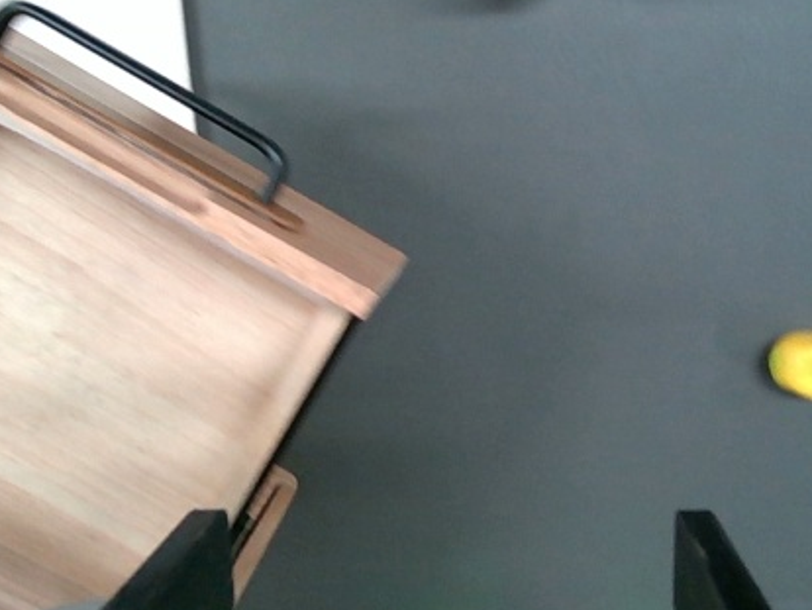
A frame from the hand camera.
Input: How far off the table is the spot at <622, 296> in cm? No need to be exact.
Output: 0 centimeters
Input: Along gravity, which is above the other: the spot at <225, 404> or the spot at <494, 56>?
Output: the spot at <225, 404>
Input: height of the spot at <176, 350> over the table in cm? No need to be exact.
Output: 21 centimeters
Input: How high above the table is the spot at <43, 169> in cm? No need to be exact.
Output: 20 centimeters
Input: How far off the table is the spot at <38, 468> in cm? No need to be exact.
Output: 21 centimeters
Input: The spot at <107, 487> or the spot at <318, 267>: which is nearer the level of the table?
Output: the spot at <107, 487>
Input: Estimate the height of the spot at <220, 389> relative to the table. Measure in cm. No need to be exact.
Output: 21 centimeters
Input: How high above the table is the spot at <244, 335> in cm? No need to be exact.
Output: 21 centimeters
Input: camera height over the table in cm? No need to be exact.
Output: 66 centimeters
